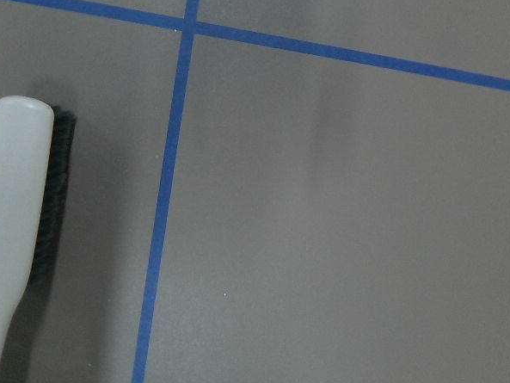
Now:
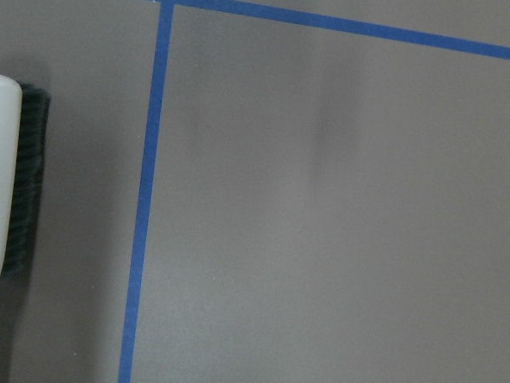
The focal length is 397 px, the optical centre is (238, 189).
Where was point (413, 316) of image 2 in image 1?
[416, 334]
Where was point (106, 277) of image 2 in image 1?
[122, 291]
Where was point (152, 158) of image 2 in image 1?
[170, 178]
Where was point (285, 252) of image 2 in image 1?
[294, 270]
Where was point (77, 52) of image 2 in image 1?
[102, 76]
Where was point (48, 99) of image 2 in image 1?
[74, 120]
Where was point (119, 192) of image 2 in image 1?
[138, 209]
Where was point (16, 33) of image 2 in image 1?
[46, 58]
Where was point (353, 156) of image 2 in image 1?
[361, 179]
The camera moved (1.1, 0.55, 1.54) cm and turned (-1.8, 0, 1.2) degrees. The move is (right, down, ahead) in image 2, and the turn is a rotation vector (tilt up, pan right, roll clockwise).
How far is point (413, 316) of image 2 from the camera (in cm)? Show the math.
Same point in image 1: (416, 334)
Lens distortion: small
Corrected for the turn = (416, 334) rotated by (1.8, 0, -1.2) degrees = (417, 316)
Shift in x = 417 − 413 = 4 px, too small to triangulate
Estimated depth ≈ 34.3 cm
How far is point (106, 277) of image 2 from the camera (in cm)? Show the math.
Same point in image 1: (122, 291)
Lens distortion: small
Corrected for the turn = (122, 291) rotated by (1.8, 0, -1.2) degrees = (125, 280)
Shift in x = 125 − 106 = 19 px
Pixels from centre = 125 − 238 = -113 px
Depth = (focal length × move right − pixels from centre × move ahead) ÷ shift = (397 × 1.1 − (-113) × 1.54) ÷ 19 = (436.7 − (-174.02)) ÷ 19 = 610.72 ÷ 19 = 32.1 cm
